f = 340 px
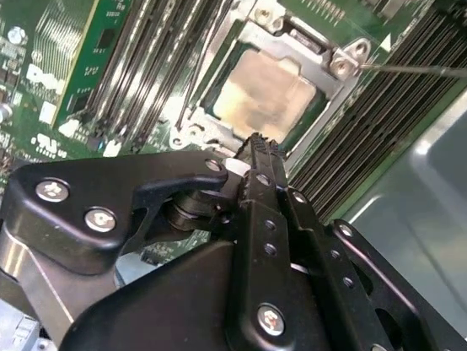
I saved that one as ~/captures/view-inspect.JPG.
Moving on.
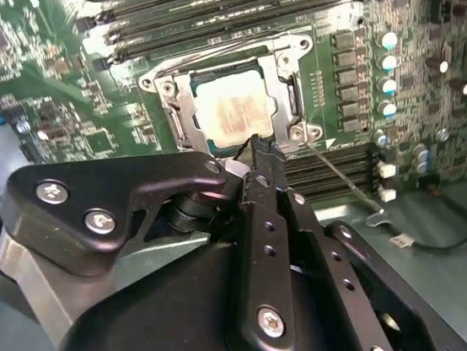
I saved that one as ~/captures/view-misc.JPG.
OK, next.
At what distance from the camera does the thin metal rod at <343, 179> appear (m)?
0.233
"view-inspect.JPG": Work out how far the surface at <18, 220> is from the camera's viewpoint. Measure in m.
0.066
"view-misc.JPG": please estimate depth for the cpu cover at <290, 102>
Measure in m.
0.200
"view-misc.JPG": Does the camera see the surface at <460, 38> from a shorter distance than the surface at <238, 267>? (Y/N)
N
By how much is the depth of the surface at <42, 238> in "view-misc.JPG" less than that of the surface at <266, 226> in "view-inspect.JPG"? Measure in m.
0.026
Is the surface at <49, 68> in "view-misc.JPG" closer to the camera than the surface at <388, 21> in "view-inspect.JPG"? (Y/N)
N
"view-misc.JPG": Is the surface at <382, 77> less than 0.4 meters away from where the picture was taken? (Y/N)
Y
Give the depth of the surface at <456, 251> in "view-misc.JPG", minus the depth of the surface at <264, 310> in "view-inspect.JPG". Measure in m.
0.129
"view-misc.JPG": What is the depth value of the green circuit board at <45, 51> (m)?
0.191
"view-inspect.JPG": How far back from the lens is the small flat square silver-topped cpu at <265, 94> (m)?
0.172
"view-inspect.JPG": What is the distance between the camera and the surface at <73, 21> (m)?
0.160
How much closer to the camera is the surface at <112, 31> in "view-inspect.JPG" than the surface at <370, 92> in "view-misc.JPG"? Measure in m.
0.052
